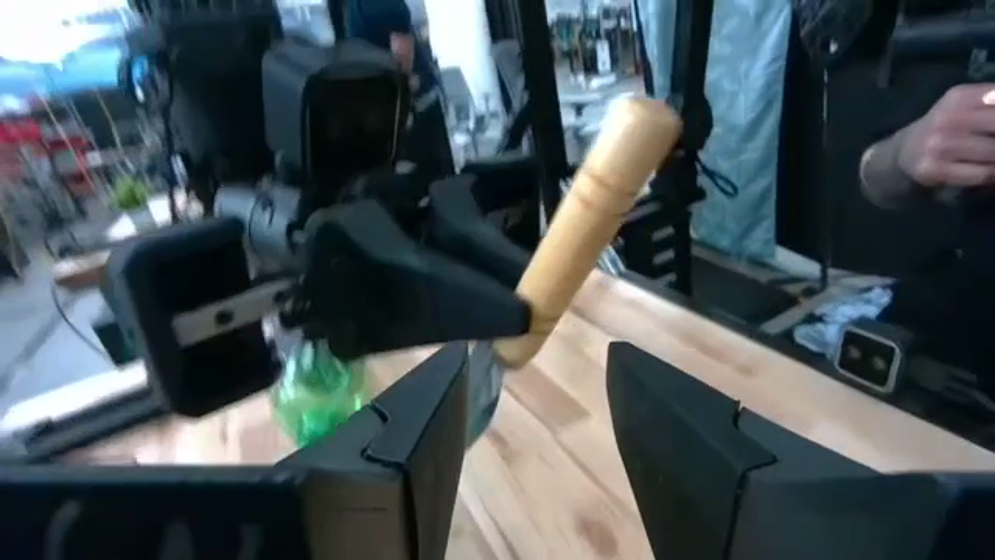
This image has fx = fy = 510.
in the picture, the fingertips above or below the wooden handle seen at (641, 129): Below.
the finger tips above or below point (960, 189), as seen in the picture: Below.
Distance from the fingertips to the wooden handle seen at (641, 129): 6.4 cm.
